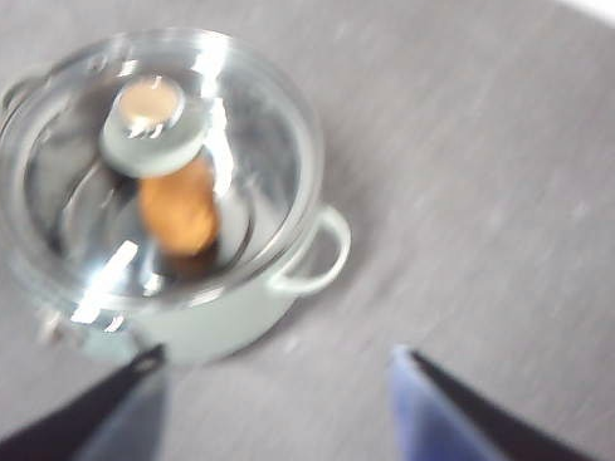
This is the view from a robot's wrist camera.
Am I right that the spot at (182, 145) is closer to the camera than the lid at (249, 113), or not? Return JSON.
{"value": true}
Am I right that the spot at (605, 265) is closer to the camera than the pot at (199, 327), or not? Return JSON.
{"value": false}
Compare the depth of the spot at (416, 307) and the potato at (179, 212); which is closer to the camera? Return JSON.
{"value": "potato at (179, 212)"}
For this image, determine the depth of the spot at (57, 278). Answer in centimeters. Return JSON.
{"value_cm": 37.1}
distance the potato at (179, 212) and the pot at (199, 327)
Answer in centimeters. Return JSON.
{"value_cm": 9.4}
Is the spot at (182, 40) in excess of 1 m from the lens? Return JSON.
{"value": false}
